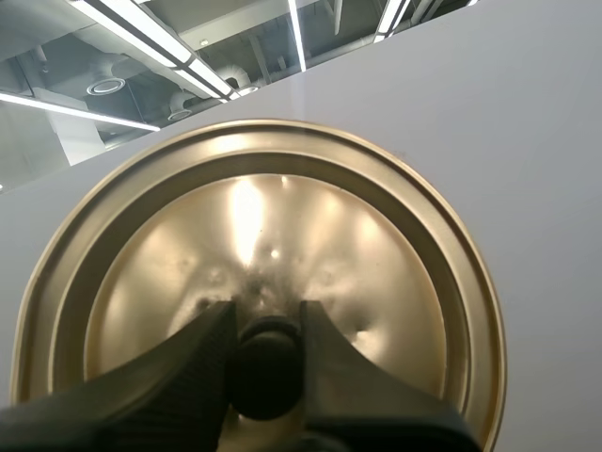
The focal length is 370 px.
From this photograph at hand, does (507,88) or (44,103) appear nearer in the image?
(507,88)

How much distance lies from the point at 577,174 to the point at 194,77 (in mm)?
1369

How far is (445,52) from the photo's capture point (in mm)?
363

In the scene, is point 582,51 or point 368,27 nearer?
point 582,51

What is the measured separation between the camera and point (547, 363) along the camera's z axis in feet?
0.974

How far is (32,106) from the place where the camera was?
1760 mm

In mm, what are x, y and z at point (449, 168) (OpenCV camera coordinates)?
(133, -49, 341)

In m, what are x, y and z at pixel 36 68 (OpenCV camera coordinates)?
(-1.258, -0.713, 1.700)

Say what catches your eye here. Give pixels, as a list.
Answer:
- lid (281,217)

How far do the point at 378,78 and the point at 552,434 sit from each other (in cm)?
33.7

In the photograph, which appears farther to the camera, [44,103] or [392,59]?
[44,103]

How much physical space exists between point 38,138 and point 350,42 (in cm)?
171.7

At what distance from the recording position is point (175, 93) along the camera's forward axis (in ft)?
6.614

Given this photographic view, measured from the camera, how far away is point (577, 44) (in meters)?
0.356

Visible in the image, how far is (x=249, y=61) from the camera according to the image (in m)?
1.917

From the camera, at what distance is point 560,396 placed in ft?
0.952

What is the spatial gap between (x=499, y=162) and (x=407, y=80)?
117 mm

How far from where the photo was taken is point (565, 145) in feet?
1.106
